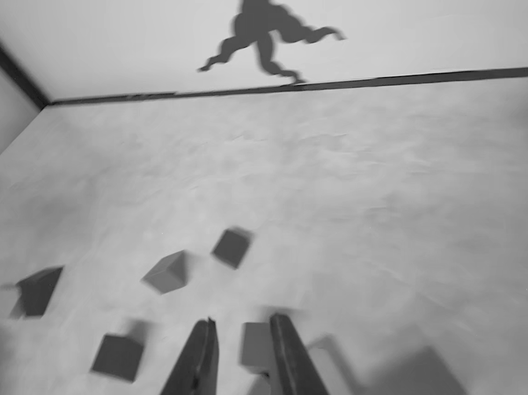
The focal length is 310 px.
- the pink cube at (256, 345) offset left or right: Right: 0.010 meters
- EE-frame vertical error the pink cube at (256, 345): Down: 0.144 meters
